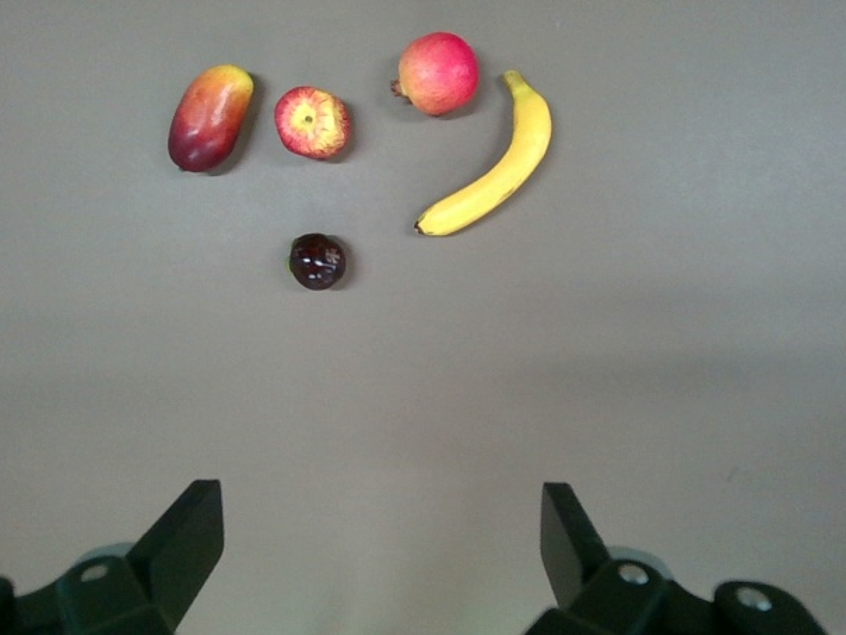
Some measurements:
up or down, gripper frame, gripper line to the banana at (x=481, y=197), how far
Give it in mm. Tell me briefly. Nudge it 137 mm up.
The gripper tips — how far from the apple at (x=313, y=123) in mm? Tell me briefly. 448 mm away.
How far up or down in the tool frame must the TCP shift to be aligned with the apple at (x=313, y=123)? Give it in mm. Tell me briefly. It's 207 mm up.
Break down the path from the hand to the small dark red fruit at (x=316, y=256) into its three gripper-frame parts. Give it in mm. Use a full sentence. The move is 93 mm left, 77 mm up and 409 mm forward.
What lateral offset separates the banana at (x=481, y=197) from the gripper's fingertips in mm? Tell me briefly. From here, 77 mm right.
